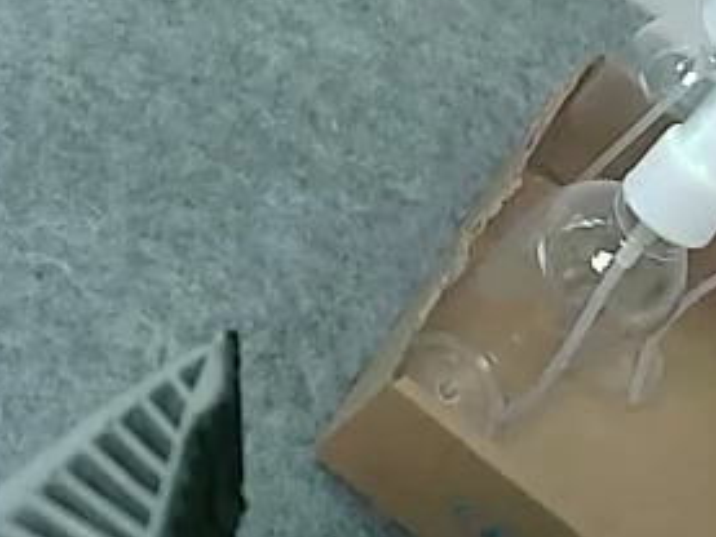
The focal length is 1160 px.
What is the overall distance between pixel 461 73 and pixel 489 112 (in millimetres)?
19

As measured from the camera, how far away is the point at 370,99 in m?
0.410

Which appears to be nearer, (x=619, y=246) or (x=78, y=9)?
(x=619, y=246)

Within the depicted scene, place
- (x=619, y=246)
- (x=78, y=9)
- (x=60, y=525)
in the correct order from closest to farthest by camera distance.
(x=60, y=525) < (x=619, y=246) < (x=78, y=9)

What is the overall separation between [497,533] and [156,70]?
0.586 ft

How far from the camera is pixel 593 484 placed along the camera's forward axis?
0.371m

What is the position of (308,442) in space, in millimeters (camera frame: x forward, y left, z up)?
(335, 14, -50)

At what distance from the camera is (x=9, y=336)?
310 millimetres

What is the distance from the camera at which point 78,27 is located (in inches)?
14.49

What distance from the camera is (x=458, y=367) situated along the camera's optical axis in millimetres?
365

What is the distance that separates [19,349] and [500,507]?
13.2 cm

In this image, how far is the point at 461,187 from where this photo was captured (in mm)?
409

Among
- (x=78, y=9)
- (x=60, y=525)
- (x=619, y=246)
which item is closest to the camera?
(x=60, y=525)

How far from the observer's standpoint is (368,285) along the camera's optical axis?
371 millimetres

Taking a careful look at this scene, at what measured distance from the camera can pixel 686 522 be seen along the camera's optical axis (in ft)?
1.250

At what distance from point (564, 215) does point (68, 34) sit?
6.61 inches

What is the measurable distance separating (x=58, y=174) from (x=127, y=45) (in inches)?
2.24

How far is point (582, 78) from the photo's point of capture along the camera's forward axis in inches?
14.98

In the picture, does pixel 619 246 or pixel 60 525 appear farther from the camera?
pixel 619 246

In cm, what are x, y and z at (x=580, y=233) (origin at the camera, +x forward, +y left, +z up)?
(29.3, -5.6, 0.9)

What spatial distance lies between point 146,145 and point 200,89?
0.032 metres

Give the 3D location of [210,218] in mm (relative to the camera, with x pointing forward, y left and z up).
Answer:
(356, 45, 15)
